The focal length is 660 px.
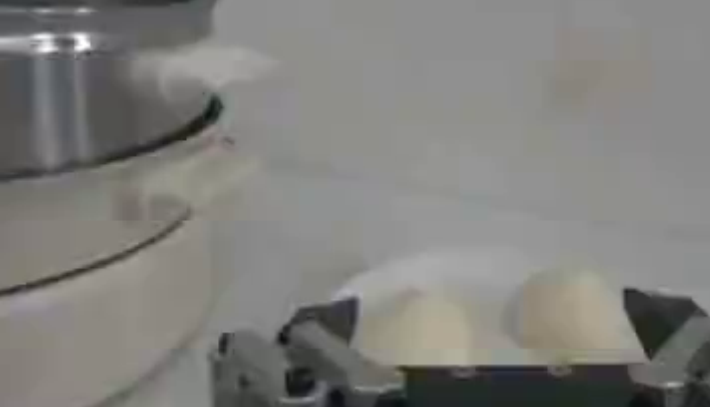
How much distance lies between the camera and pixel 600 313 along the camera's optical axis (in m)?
0.460

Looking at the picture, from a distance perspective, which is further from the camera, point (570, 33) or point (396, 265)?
point (570, 33)

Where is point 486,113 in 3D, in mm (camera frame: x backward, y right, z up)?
(-672, 139, 95)

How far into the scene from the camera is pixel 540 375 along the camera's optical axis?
129 millimetres

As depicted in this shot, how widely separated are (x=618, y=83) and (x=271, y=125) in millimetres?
376

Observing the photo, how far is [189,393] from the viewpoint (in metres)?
0.448

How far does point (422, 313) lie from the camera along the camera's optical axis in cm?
42.9

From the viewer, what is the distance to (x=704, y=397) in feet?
0.403

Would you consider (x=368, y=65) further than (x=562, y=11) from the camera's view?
Yes

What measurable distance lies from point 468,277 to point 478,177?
0.598 feet

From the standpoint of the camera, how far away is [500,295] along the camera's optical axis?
21.05 inches

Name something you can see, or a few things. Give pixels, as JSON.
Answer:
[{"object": "steamer", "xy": [9, 155]}]

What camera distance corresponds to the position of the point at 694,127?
0.618m

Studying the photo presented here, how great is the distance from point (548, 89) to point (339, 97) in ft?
0.728

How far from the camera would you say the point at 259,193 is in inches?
29.81

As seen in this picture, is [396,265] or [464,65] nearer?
[396,265]

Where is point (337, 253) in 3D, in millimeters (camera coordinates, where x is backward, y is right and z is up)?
(-637, -13, -46)

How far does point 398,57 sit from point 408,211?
0.548 ft
